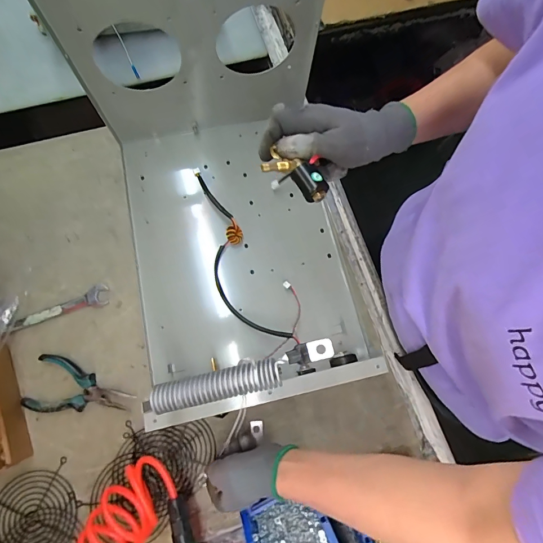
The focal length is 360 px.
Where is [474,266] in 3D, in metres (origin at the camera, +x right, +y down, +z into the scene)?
(0.150, -0.004, 0.264)

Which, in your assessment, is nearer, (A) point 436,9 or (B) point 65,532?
(B) point 65,532

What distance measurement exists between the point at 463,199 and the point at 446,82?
6.56 inches

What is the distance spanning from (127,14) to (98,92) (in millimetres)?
133

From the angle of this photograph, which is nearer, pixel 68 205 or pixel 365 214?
pixel 68 205

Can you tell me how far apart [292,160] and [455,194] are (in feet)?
0.471

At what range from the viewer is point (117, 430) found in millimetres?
528

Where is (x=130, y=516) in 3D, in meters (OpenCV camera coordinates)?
(-0.184, 0.316, 0.482)

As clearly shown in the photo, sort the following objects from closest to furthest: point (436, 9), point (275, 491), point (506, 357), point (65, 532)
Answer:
1. point (506, 357)
2. point (275, 491)
3. point (65, 532)
4. point (436, 9)

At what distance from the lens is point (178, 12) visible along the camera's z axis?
399 millimetres

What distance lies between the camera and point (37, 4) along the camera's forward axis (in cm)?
36.5

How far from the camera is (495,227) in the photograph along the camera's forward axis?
0.244 m

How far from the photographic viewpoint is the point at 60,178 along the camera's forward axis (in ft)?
2.013

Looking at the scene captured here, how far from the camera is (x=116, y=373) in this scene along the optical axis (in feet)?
1.798

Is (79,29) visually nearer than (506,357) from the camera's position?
No

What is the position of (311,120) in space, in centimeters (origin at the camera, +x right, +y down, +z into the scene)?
(3.7, -14.1, 32.3)

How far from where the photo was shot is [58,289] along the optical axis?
569 millimetres

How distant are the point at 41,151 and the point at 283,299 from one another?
1.640 ft

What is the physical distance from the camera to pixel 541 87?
224 millimetres

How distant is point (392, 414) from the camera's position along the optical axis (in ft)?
1.813

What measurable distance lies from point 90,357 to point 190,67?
1.490 ft

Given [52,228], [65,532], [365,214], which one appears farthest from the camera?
[365,214]

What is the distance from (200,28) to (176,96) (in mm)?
126
